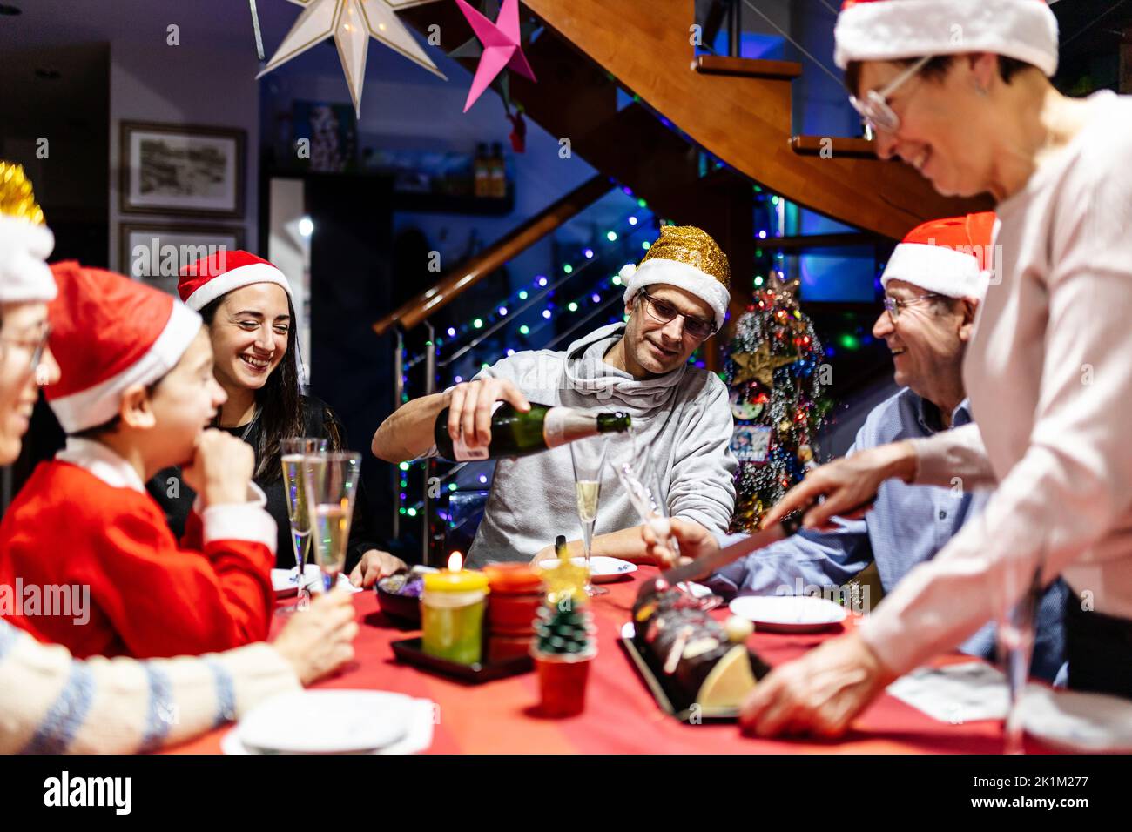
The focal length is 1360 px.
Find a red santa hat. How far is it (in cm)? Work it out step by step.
Location: (110, 342)
Edge pixels: (60, 424), (146, 285)
Apparent size = sqrt((146 - 60)**2 + (424 - 285)**2) = 163 px
Physical size ~ 19.5 cm
Distance from the camera = focal length * physical size / apparent size = 1360 * 19.5 / 163 = 162.7 cm
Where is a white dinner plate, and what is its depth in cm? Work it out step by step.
Location: (326, 722)
Edge pixels: (236, 729), (410, 715)
Apparent size = sqrt((410 - 236)**2 + (729 - 715)**2) = 175 px
Physical size ~ 18.9 cm
Distance from the camera = focal length * physical size / apparent size = 1360 * 18.9 / 175 = 146.9 cm
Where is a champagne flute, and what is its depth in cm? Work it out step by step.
Location: (298, 506)
Edge pixels: (298, 439), (300, 608)
Apparent size = sqrt((300 - 298)**2 + (608 - 439)**2) = 169 px
Physical size ~ 23.8 cm
Distance from the camera = focal length * physical size / apparent size = 1360 * 23.8 / 169 = 191.5 cm
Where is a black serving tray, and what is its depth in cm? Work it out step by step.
Location: (456, 668)
Edge pixels: (393, 652), (532, 669)
Apparent size = sqrt((532 - 393)**2 + (669 - 652)**2) = 140 px
Physical size ~ 17.5 cm
Distance from the camera = focal length * physical size / apparent size = 1360 * 17.5 / 140 = 170.0 cm
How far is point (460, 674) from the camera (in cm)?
167.5
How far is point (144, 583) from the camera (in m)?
1.588
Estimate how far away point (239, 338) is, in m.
2.736
